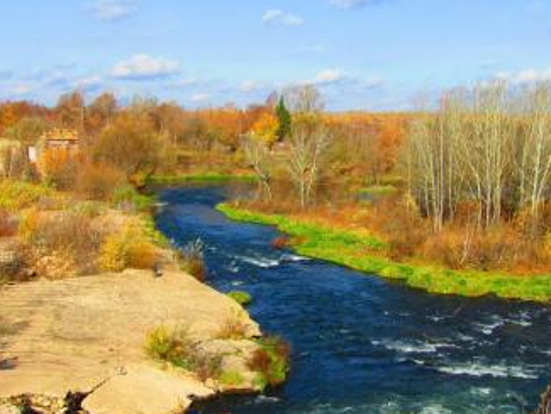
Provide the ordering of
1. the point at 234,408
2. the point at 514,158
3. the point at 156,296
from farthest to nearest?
the point at 514,158
the point at 156,296
the point at 234,408

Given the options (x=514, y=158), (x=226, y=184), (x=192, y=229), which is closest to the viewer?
(x=514, y=158)

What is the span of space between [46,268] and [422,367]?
14.7 m

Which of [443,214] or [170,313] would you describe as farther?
[443,214]

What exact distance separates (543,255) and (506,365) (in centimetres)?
1462

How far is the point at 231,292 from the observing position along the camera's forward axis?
26.9 m

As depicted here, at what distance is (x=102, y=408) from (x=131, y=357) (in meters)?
2.47

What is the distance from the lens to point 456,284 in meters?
28.2

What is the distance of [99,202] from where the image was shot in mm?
47597

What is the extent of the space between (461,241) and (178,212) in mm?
26554

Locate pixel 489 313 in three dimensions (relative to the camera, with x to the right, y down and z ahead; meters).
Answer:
(7.78, 3.86, 24.50)

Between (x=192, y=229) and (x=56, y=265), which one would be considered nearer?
(x=56, y=265)

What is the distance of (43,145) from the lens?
216 ft

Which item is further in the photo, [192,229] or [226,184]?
[226,184]

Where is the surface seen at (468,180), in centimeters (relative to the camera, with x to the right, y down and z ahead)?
(1090, -149, 3824)

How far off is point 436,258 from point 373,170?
4164 centimetres

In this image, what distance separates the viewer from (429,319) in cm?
2374

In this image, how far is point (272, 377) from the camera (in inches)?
695

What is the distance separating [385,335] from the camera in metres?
22.0

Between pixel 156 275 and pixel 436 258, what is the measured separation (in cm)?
1338

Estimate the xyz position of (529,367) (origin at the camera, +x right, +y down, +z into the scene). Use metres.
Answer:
(7.06, 4.45, 18.54)

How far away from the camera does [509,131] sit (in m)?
36.2

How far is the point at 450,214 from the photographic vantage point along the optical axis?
38889 millimetres
